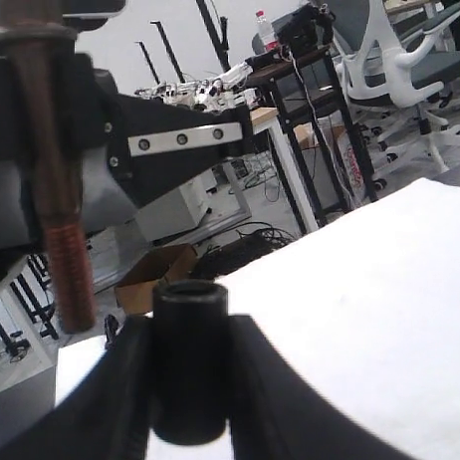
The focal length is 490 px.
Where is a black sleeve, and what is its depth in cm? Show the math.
Position in the image: (189, 368)
Edge pixels: (188, 280), (192, 445)
Size in the image = √((192 - 188)² + (445 - 280)²) = 165 px
Actual size ≈ 3.5 cm
Distance = focal length × actual size / size in the image = 490 × 3.5 / 165 = 10.4 cm
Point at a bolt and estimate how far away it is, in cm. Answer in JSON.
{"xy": [53, 198], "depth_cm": 10.4}
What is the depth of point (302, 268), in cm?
64.8
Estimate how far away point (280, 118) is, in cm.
190.6
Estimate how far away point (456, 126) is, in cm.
260.0
